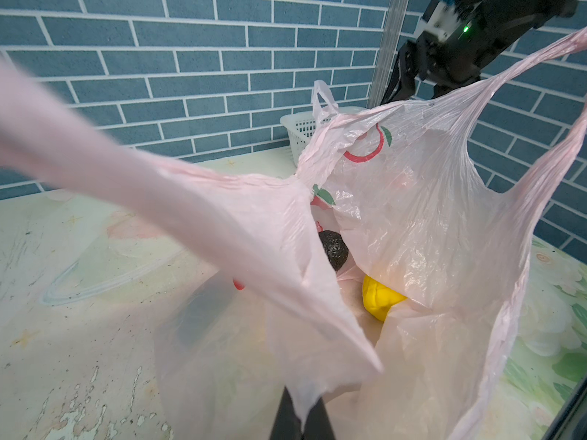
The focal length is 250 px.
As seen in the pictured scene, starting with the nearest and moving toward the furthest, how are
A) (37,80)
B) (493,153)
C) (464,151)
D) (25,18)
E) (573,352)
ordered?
(464,151)
(573,352)
(25,18)
(37,80)
(493,153)

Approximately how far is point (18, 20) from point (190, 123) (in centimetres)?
27.7

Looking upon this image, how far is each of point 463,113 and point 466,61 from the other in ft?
0.449

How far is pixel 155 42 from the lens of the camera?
509mm

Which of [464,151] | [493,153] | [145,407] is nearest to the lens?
[464,151]

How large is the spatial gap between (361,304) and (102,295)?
36.2 centimetres

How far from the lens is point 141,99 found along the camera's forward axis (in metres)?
0.545

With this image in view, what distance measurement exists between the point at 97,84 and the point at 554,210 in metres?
0.965

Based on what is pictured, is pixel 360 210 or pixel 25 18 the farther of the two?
pixel 25 18

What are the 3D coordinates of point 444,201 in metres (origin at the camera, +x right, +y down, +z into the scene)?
(0.153, -0.017, 0.246)

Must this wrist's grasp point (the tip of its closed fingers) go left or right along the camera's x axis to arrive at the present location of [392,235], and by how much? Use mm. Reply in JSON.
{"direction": "right", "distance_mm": 110}

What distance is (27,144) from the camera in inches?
3.01

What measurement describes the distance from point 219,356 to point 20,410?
193 mm

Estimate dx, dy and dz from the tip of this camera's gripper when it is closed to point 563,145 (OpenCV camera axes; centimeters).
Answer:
(16.9, -10.1, 6.3)

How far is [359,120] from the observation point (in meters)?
0.237

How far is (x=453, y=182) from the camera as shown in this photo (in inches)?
9.36

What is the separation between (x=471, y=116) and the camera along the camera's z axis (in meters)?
0.215

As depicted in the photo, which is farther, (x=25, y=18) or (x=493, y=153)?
(x=493, y=153)

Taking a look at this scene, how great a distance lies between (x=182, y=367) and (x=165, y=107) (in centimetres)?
51.4

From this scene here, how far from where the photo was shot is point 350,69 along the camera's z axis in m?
0.756

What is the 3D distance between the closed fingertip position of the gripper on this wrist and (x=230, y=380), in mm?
218

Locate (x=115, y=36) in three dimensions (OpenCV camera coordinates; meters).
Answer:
(-0.324, -0.311, 0.479)

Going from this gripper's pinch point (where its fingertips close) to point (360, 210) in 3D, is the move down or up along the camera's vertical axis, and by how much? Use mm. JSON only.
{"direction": "up", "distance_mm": 65}

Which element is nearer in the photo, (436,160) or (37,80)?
(436,160)

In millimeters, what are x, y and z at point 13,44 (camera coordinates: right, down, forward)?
(-449, -264, 427)

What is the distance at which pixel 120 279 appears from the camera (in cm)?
36.5

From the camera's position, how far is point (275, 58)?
0.634 meters
